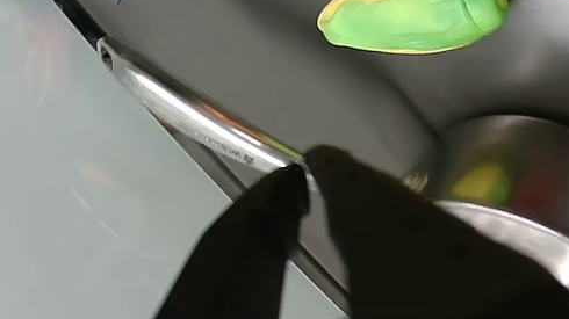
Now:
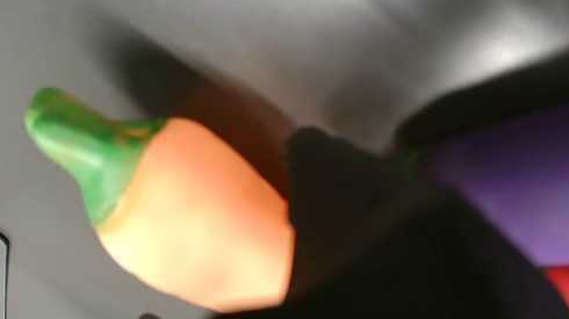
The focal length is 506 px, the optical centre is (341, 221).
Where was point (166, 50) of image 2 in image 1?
out of view
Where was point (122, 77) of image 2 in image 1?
out of view
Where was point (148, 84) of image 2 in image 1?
out of view
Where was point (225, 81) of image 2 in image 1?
out of view
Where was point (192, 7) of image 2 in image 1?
out of view
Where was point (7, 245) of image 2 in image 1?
out of view
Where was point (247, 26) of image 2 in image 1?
out of view
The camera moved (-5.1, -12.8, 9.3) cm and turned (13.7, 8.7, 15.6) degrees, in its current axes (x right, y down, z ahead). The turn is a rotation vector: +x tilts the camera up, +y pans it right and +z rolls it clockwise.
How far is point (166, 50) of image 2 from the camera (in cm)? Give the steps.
In image 1: out of view, so can't triangulate
Depth by eye: about 12.5 cm
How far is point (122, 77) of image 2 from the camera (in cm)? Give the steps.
In image 1: out of view, so can't triangulate
Depth by eye: about 13.4 cm
